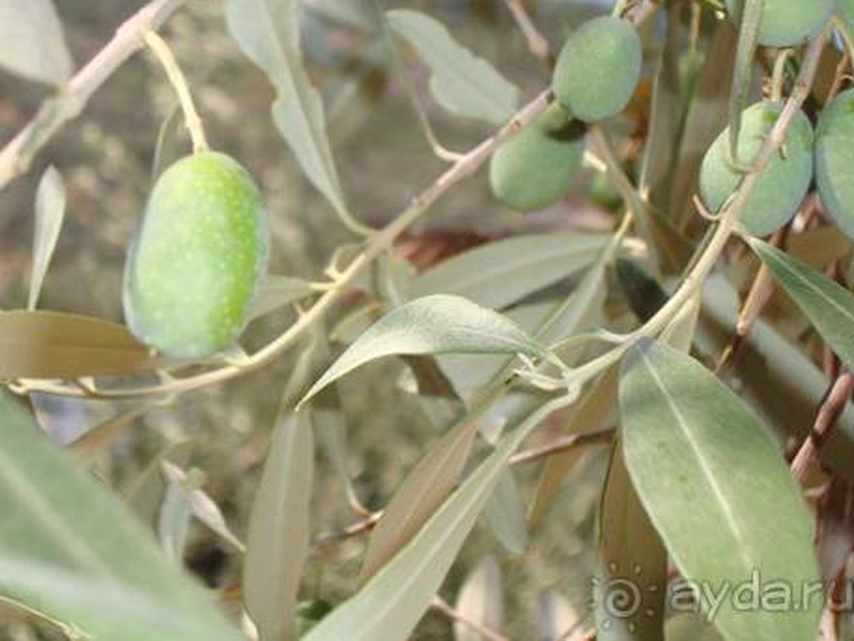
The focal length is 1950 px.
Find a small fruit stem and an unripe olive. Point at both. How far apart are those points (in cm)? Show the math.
Small fruit stem: pixel (178, 88), depth ≈ 20.7 cm
Unripe olive: pixel (197, 256), depth ≈ 21.1 cm
Difference in the image plane ≈ 1.8 cm
Depth difference = 21.1 - 20.7 = 0.4 cm
Total distance = √(difference in the image plane² + depth difference²) = √(1.8² + 0.4²) = 1.8 cm
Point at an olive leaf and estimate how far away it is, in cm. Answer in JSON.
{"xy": [277, 45], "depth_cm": 28.0}
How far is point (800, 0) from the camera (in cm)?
22.7
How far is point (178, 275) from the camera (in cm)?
21.1
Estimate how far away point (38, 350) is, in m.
0.243
